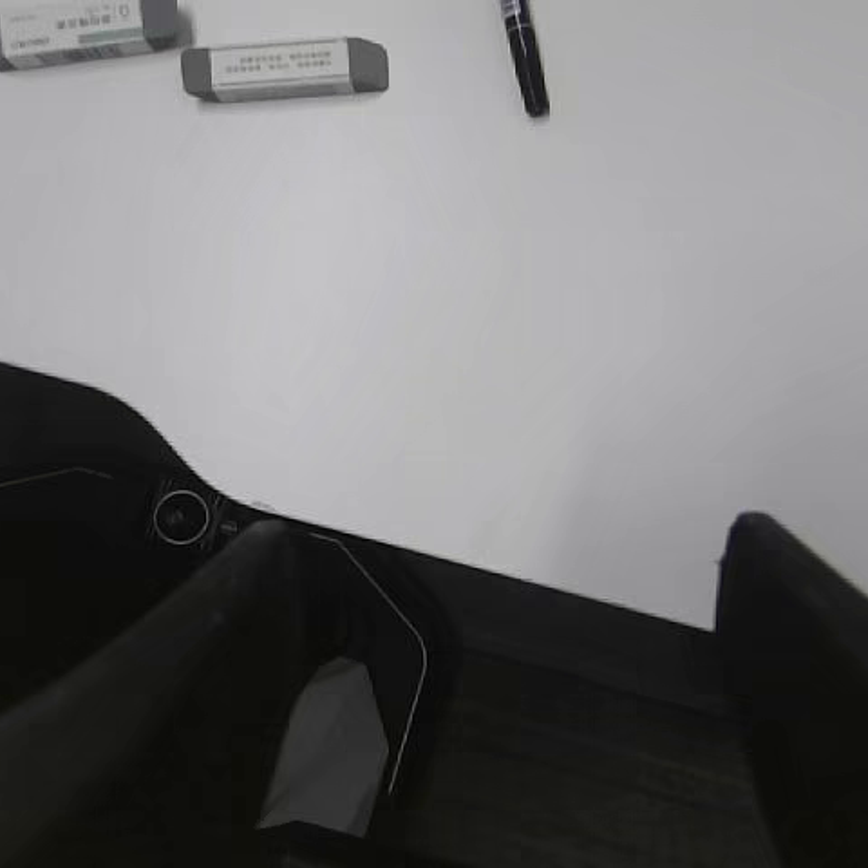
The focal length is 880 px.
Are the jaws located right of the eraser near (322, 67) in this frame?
yes
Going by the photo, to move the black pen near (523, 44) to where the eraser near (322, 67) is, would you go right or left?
left
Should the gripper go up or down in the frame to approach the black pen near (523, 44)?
up
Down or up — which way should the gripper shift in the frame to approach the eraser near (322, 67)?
up
